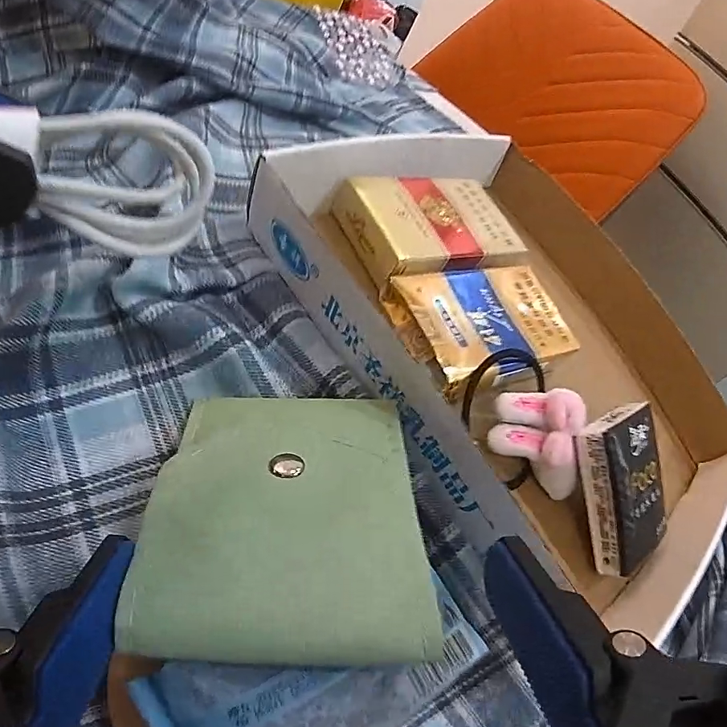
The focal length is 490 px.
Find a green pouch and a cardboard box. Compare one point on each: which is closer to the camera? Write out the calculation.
Green pouch: at (254, 565), depth ≈ 10.5 cm
Cardboard box: at (633, 355), depth ≈ 24.5 cm
Depths: 10.5 < 24.5
Closer: green pouch
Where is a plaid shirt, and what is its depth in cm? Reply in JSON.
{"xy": [30, 369], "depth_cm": 14.8}
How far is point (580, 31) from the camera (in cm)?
40.0
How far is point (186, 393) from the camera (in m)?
0.167
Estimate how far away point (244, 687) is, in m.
0.090
